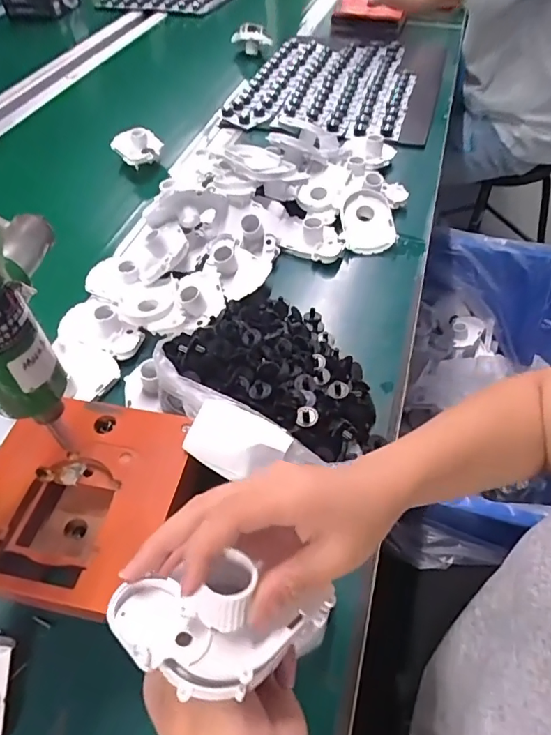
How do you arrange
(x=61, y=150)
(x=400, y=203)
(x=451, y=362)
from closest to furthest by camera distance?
(x=400, y=203)
(x=451, y=362)
(x=61, y=150)

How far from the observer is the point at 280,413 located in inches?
15.94

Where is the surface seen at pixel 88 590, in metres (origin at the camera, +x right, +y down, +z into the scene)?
(-0.122, 0.145, 0.315)

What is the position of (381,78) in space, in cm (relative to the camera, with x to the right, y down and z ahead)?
(20.0, -54.5, 91.2)

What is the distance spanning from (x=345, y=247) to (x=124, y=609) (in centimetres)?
50.5

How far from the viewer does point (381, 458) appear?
0.971ft

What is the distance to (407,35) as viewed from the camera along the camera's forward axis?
97.1cm

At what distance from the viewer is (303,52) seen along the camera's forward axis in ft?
3.30

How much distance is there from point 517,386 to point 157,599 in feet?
1.00

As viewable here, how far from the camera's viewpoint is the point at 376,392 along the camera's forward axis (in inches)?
19.52

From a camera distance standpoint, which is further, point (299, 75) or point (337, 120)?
point (299, 75)

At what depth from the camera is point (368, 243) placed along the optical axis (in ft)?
2.04

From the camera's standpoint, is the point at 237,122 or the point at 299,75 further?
the point at 299,75

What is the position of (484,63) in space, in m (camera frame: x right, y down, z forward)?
(0.425, -0.617, 0.984)

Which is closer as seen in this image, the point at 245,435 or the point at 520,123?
the point at 245,435

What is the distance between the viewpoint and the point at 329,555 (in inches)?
9.44

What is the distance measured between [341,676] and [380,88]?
924mm

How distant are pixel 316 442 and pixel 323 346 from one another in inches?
5.72

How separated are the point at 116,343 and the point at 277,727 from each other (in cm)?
40.3

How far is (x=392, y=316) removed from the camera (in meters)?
0.55

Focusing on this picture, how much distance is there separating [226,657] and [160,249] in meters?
0.46

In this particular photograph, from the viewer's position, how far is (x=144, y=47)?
127.9 centimetres

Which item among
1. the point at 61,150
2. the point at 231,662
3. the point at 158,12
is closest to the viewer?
the point at 231,662
